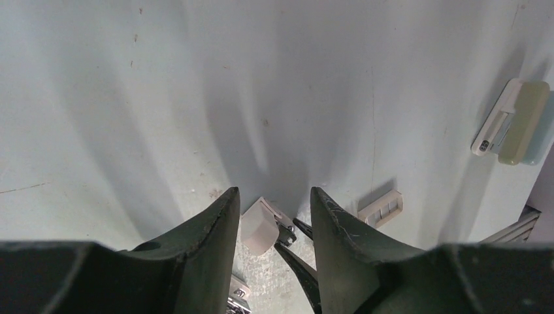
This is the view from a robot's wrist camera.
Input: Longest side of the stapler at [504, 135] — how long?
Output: Approx. 93 mm
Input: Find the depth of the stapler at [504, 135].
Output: Approx. 354 mm
